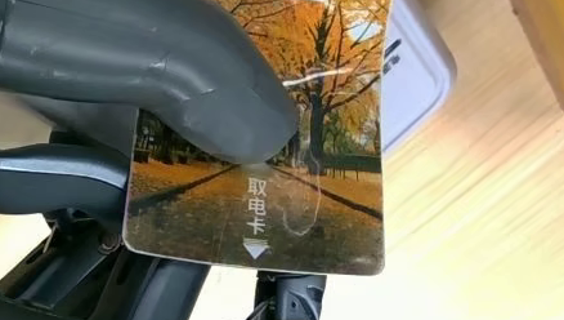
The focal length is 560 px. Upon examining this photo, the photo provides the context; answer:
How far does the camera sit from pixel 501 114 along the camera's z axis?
0.758ft

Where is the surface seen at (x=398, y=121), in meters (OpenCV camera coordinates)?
(0.036, -0.011, 0.175)

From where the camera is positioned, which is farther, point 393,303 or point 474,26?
point 393,303

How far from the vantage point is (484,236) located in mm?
277

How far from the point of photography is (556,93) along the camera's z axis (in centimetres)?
22.6

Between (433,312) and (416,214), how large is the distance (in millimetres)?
84

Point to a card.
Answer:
(332, 116)

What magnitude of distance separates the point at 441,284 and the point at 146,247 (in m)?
0.212

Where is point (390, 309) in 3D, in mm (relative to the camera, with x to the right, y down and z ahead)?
(57, 79, 288)

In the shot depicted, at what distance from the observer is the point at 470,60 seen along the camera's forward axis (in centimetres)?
21.0

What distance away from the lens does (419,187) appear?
240 mm

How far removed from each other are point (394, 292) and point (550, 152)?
0.099m

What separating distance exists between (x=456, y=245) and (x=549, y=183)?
52 millimetres

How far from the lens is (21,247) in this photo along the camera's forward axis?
0.212 metres

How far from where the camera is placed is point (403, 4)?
0.504 feet

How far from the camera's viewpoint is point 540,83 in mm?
228

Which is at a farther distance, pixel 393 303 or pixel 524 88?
pixel 393 303
